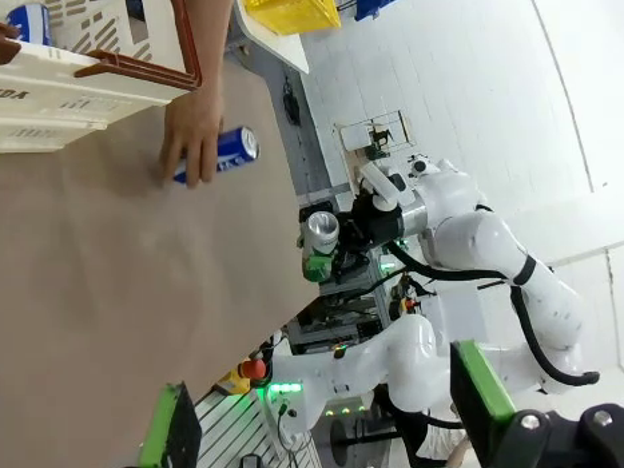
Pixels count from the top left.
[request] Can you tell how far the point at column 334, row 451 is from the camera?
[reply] Estimated at 333 cm.
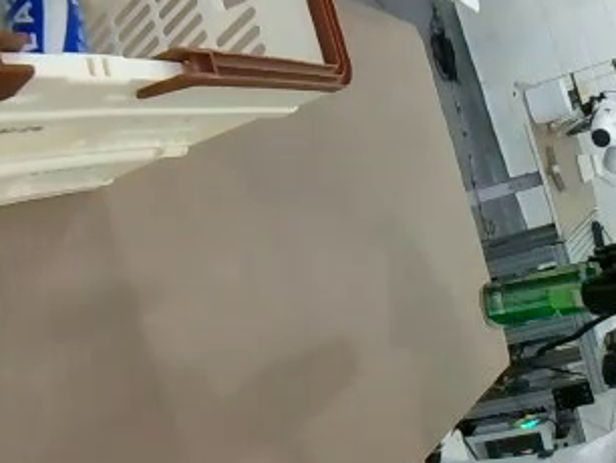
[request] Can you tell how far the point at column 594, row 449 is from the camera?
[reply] Estimated at 100 cm.
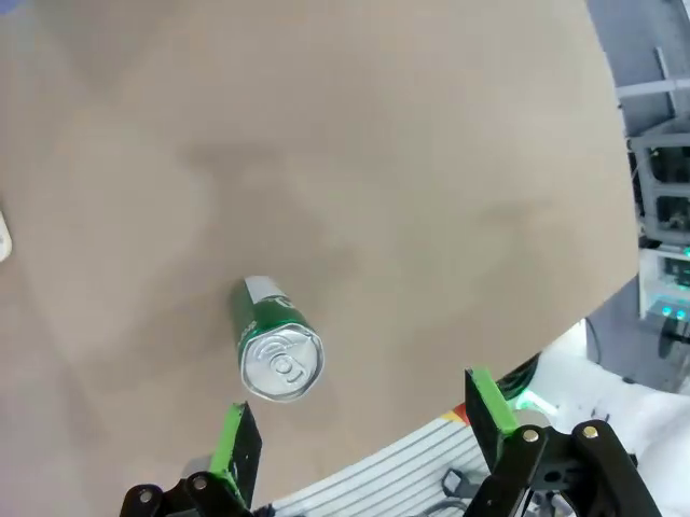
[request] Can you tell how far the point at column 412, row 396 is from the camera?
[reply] Estimated at 43 cm.
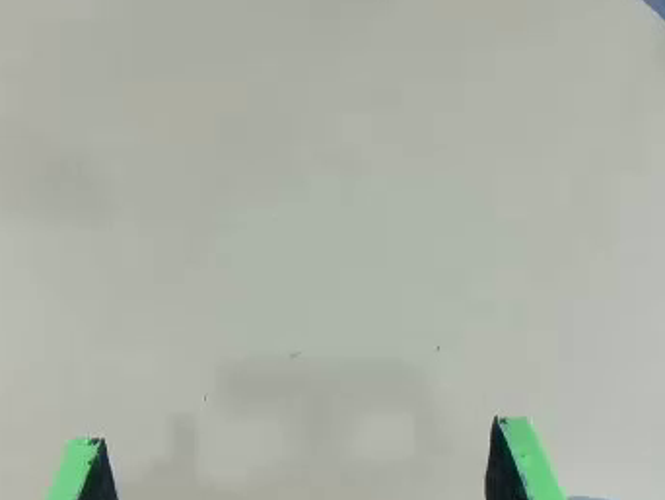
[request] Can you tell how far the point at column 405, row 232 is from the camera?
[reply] Estimated at 27 cm.
